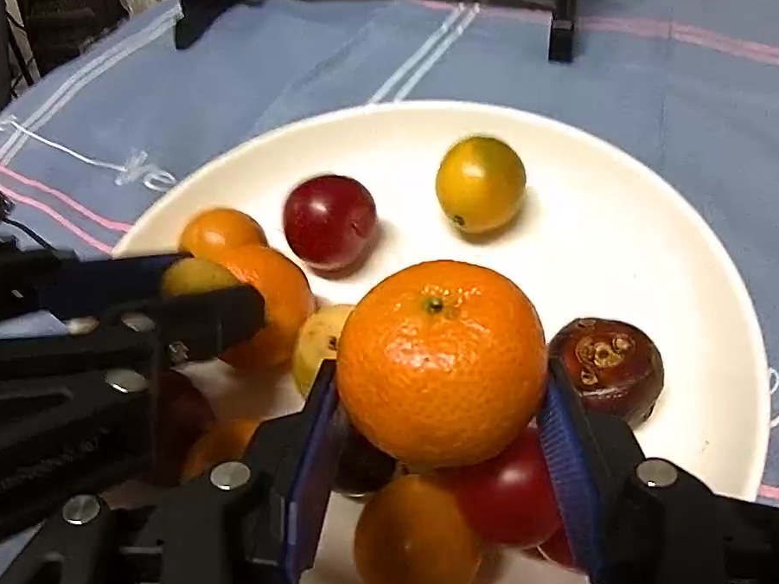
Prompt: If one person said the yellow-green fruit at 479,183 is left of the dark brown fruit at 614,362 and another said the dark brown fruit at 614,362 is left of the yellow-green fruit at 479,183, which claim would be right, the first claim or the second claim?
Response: the first claim

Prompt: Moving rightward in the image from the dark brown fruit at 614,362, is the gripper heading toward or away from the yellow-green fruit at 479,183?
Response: away from

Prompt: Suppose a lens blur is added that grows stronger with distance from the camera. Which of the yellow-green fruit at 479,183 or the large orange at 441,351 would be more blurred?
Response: the yellow-green fruit

